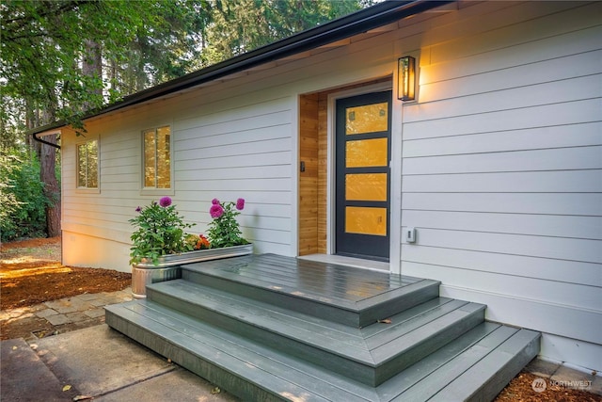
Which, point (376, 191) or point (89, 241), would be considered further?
point (89, 241)

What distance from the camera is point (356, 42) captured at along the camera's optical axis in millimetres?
3766

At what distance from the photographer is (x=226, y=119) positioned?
17.3 ft

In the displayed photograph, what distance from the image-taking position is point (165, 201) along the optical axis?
4246mm

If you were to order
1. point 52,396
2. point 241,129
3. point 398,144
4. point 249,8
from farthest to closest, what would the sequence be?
point 249,8
point 241,129
point 398,144
point 52,396

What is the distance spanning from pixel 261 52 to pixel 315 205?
75.2 inches

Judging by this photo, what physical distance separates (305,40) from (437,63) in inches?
49.7

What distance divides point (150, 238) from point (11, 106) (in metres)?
8.90

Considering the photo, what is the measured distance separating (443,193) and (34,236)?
49.8 feet

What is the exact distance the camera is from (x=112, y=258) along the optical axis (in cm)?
796

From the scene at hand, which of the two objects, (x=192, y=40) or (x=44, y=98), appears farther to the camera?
(x=192, y=40)

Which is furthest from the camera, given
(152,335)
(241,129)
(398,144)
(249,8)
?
(249,8)

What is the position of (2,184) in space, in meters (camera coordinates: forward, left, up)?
(10.75, 8.87, 0.48)

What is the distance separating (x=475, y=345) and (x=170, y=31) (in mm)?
11410

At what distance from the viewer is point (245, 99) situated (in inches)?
197

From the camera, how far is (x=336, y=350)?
2092 mm

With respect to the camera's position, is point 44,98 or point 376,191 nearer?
point 376,191

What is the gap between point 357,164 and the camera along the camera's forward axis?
4.23 meters

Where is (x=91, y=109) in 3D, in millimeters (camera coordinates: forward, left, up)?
(7219, 4176, 1820)

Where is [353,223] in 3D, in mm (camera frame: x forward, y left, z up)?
(4305, -621, -269)

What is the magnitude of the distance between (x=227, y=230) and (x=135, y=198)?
11.2ft

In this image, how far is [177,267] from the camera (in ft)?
13.0

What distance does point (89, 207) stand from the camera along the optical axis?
873cm
